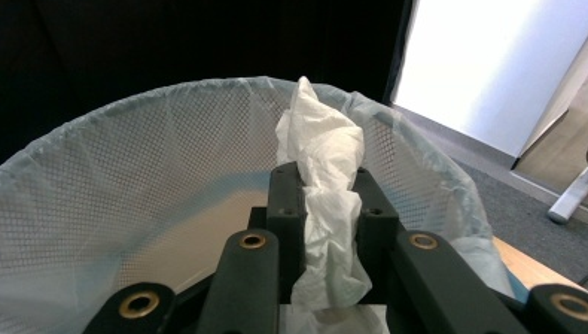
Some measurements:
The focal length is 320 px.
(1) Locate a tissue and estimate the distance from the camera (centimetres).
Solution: 325,187, 9 cm
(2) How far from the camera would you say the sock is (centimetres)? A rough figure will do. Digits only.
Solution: not in this picture
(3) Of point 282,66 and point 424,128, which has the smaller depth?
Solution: point 282,66
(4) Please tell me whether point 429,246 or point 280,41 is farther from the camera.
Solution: point 280,41
